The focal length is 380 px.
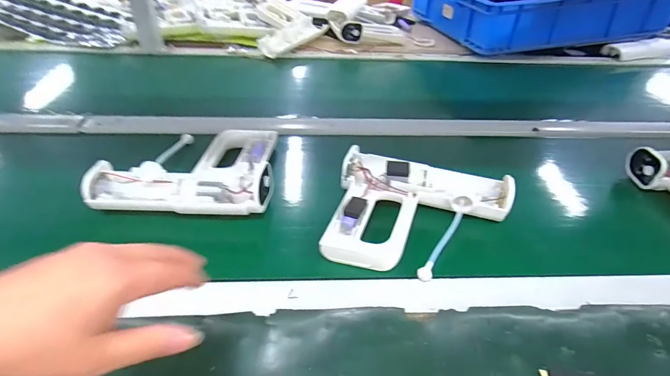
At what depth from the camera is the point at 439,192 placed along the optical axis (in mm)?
490

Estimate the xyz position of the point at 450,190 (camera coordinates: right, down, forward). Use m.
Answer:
(0.148, 0.003, 0.490)

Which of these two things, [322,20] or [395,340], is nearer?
[395,340]

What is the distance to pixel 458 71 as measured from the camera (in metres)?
0.976

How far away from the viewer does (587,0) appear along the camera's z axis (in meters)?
0.914

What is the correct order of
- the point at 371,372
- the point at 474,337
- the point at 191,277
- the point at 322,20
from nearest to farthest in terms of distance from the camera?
the point at 191,277, the point at 371,372, the point at 474,337, the point at 322,20

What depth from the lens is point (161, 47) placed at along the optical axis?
899 mm

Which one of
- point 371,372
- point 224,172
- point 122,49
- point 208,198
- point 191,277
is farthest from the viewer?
point 122,49

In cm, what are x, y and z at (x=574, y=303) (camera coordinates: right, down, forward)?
(24.6, 11.9, 39.3)

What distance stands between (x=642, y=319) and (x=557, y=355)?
111 mm

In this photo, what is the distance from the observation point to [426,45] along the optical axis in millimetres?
1010

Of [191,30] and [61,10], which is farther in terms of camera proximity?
[61,10]

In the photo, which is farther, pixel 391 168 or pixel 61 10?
pixel 61 10

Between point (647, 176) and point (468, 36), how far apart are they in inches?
21.71

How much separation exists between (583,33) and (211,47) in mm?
936

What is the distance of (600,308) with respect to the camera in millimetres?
385

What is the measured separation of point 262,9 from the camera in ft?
3.286

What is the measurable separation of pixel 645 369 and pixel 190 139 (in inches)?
24.28

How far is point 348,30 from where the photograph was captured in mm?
945

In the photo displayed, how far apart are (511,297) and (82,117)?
70.0 centimetres

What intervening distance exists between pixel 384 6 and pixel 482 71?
14.51 inches

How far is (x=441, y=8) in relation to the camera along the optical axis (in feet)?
3.417

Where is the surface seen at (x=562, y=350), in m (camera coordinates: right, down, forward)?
(0.209, 0.149, 0.351)
